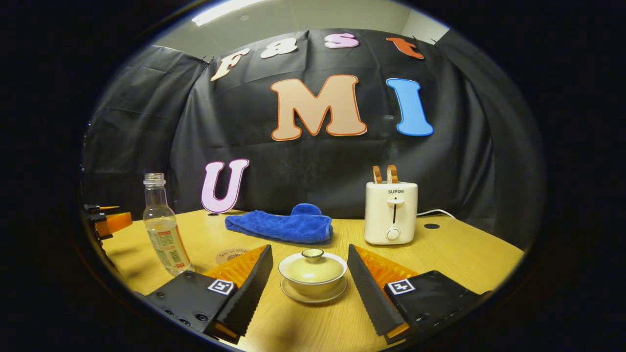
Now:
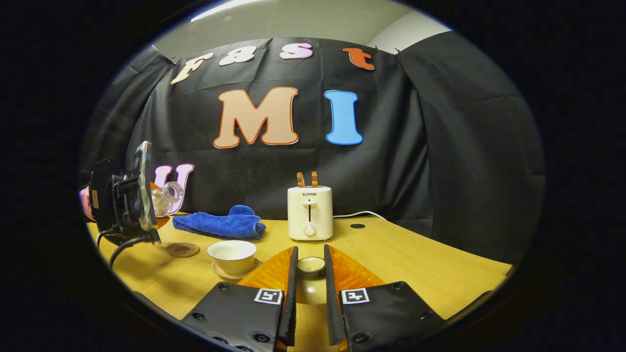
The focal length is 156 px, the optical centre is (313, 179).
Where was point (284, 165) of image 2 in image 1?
[352, 158]
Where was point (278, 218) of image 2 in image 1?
[343, 217]
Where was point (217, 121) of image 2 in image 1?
[274, 112]
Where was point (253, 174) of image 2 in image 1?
[318, 168]
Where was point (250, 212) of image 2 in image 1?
[316, 211]
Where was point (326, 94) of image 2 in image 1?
[388, 81]
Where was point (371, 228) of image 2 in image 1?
[445, 228]
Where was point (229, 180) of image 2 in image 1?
[290, 175]
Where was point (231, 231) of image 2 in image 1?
[298, 234]
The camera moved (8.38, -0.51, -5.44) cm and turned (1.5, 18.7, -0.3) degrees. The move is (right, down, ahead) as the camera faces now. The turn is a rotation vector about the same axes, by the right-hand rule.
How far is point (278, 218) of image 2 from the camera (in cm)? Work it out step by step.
Match in image 1: (343, 217)
Lens distortion: too large to triangulate
Depth by eye ~ 67.7 cm
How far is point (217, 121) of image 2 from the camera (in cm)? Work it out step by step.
Match in image 1: (274, 112)
Lens distortion: too large to triangulate
Depth by eye ~ 58.3 cm
